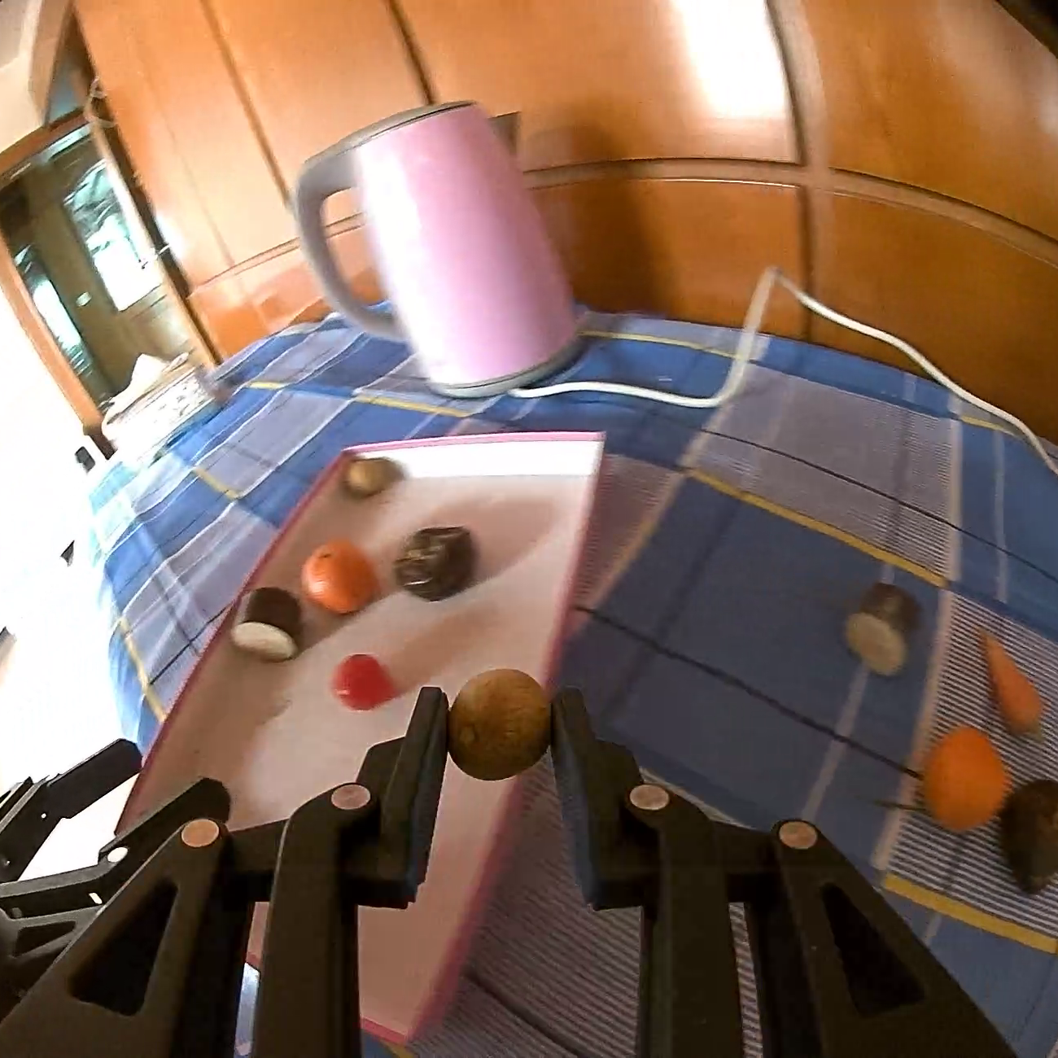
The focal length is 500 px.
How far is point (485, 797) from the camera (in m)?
0.181
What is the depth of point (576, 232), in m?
0.418
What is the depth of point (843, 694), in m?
0.171
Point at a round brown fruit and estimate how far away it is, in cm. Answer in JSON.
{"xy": [499, 735], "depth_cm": 10.7}
